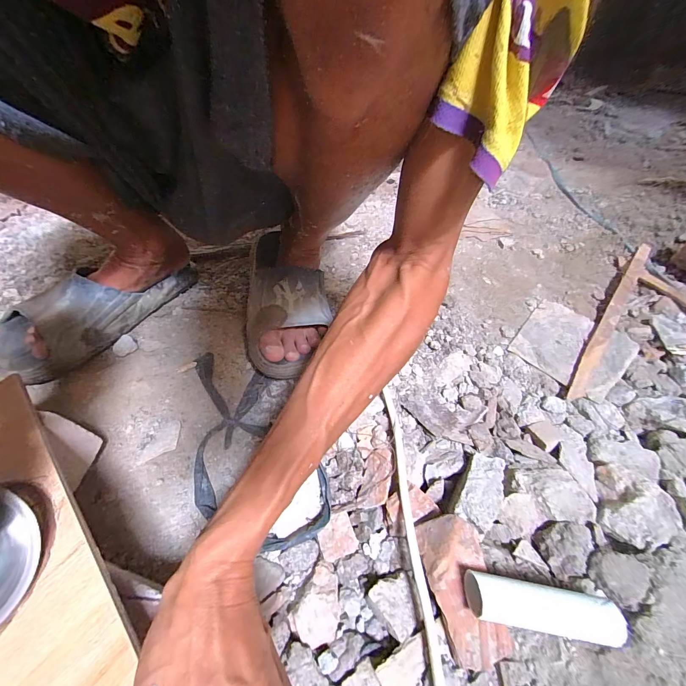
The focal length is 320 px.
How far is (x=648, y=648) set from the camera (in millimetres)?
260

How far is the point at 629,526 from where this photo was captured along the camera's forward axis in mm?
327

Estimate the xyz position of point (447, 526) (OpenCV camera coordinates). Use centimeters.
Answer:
(10.1, 17.9, 31.5)

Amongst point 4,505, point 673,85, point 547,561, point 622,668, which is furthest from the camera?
point 673,85

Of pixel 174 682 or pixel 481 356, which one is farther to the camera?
pixel 481 356

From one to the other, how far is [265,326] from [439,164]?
0.305m

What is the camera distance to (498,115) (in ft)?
0.533

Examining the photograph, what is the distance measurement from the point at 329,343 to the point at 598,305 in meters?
0.558

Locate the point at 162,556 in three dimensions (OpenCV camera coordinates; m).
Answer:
(-0.173, 0.204, 0.310)

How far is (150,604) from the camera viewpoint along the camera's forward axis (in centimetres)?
23.0

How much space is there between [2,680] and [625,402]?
669 millimetres

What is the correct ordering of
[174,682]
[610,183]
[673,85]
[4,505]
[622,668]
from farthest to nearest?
[673,85] → [610,183] → [622,668] → [4,505] → [174,682]

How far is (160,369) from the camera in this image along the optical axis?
441 mm

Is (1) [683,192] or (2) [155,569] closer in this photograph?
(2) [155,569]

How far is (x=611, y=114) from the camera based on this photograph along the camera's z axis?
51.71 inches

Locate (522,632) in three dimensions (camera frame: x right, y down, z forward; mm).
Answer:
(156, 250, 281)

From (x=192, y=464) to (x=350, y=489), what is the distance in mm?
180

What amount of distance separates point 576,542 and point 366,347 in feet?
0.959

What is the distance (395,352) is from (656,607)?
31.9 cm

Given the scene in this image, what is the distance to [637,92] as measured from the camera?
1.430 m

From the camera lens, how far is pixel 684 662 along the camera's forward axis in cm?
25.6

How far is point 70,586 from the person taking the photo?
0.673 ft

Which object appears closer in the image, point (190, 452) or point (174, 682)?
point (174, 682)
